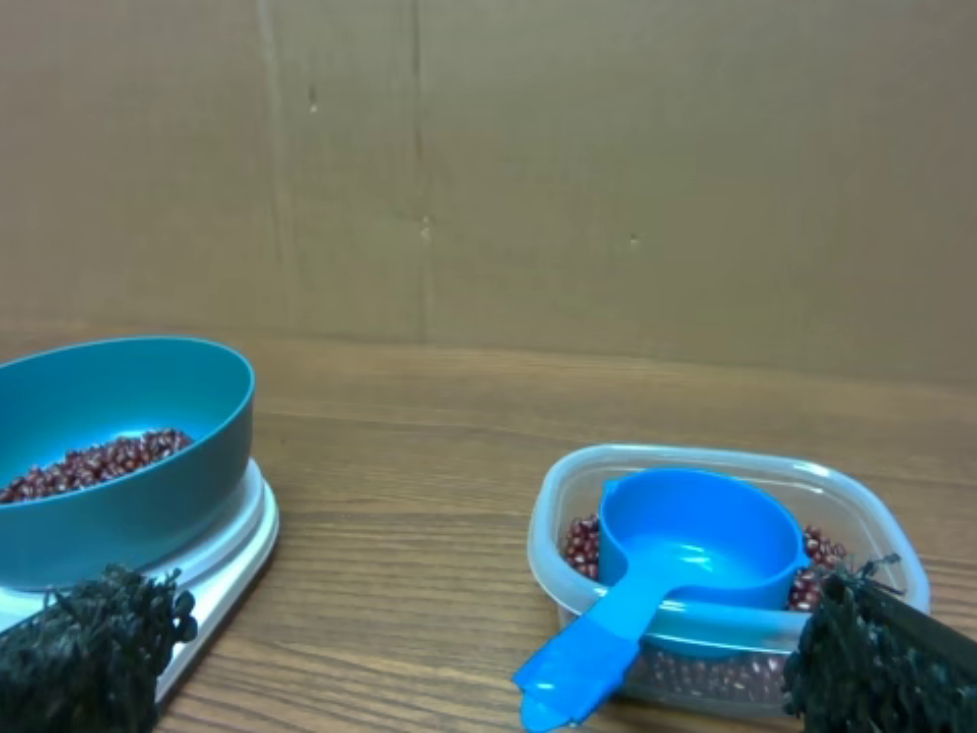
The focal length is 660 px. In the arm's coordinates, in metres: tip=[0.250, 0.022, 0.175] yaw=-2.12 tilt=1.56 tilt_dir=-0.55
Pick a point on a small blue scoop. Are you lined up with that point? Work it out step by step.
Small blue scoop: pixel (701, 542)
Spot straight below the gripper: below the image
Offset right in the image ≈ 0.104 m
Offset up in the image ≈ 0.187 m
Image right, in the arm's axes = (cos(yaw), sin(yaw)) = (cos(-2.12), sin(-2.12)) = (-0.522, -0.853)
Image up, in the arm's axes = (-sin(yaw), cos(yaw)) = (0.853, -0.522)
Move = offset right · image right + offset up · image up = 0.104 · (-0.522, -0.853) + 0.187 · (0.853, -0.522) = (0.105, -0.186) m
Target = tip + move = (0.250, 0.022) + (0.105, -0.186) = (0.355, -0.164) m
Length of the move = √(0.105² + (-0.186)²) = 0.214 m
Lined up (within 0.02 m)? 0.214 ≥ 0.02, so no
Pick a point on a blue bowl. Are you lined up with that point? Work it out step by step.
Blue bowl: pixel (78, 396)
Spot straight below the gripper: below the image
Offset right in the image ≈ -0.248 m
Offset up in the image ≈ 0.274 m
Image right, in the arm's axes = (cos(yaw), sin(yaw)) = (cos(-2.12), sin(-2.12)) = (-0.522, -0.853)
Image up, in the arm's axes = (-sin(yaw), cos(yaw)) = (0.853, -0.522)
Move = offset right · image right + offset up · image up = -0.248 · (-0.522, -0.853) + 0.274 · (0.853, -0.522) = (0.363, 0.069) m
Target = tip + move = (0.250, 0.022) + (0.363, 0.069) = (0.613, 0.091) m
Length of the move = √(0.363² + 0.069²) = 0.369 m
Lined up (within 0.02 m)? 0.369 ≥ 0.02, so no
